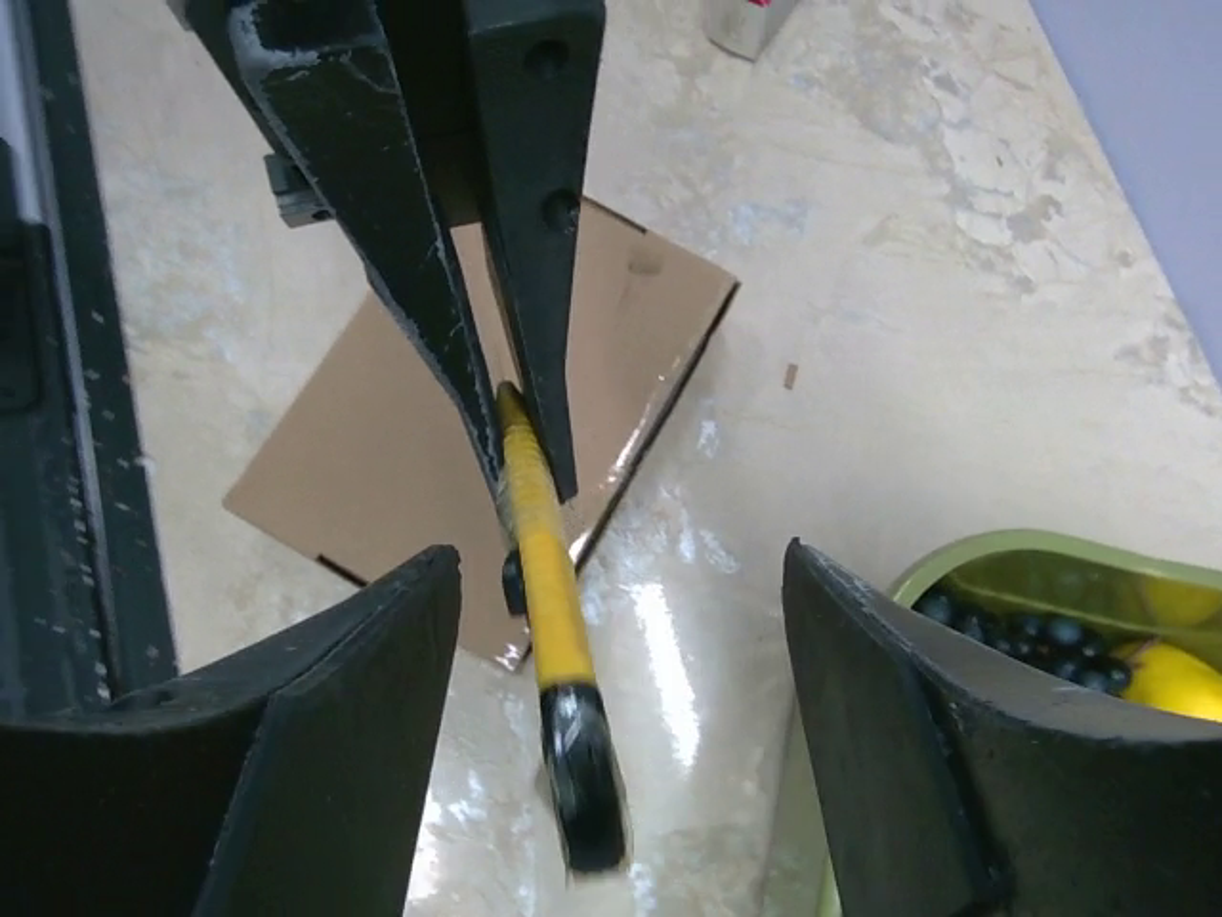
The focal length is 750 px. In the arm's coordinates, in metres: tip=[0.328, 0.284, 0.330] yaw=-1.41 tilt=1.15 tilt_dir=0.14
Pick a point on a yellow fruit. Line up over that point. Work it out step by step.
Yellow fruit: pixel (1173, 682)
Where the gripper would land: (592, 638)
Error right in the image ≈ 0.302 m
Error up in the image ≈ -0.026 m
Image right, in the arm's axes = (cos(yaw), sin(yaw)) = (cos(-1.41), sin(-1.41)) = (0.160, -0.987)
Image up, in the arm's axes = (-sin(yaw), cos(yaw)) = (0.987, 0.160)
Move = error right × image right + error up × image up = 0.302 × (0.160, -0.987) + (-0.026) × (0.987, 0.160) = (0.023, -0.302) m
Target = tip + move = (0.328, 0.284) + (0.023, -0.302) = (0.351, -0.018) m
Distance to move = √(0.023² + (-0.302)²) = 0.303 m
Lined up already (within 0.02 m)? 0.303 ≥ 0.02, so no
